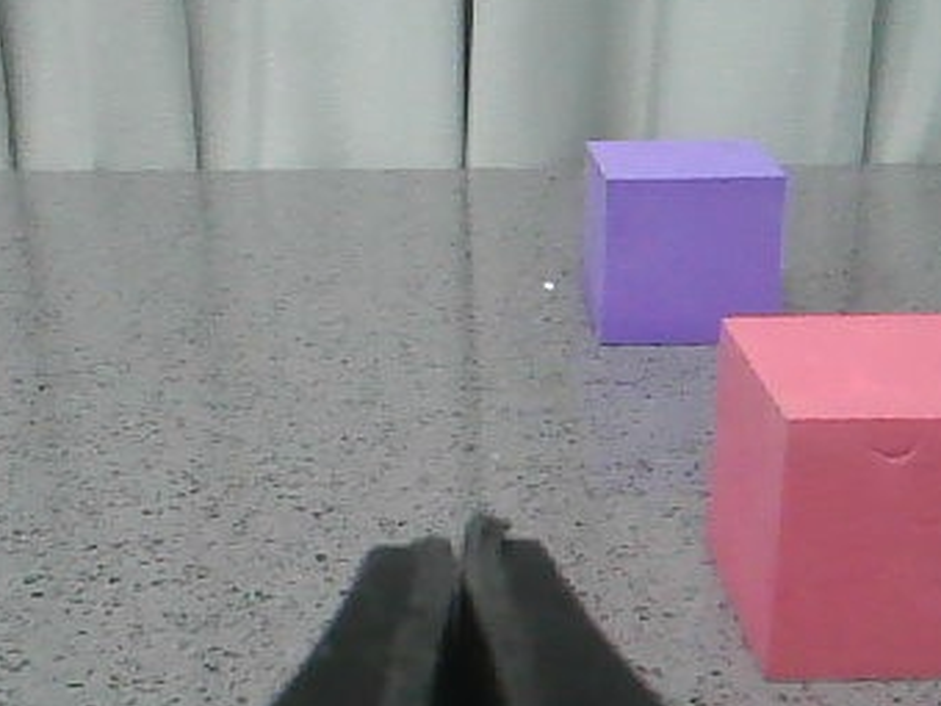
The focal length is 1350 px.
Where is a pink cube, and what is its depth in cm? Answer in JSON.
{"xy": [898, 469], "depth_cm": 26.9}
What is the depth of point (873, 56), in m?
0.71
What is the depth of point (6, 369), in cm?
45.9
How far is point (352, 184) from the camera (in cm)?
69.3
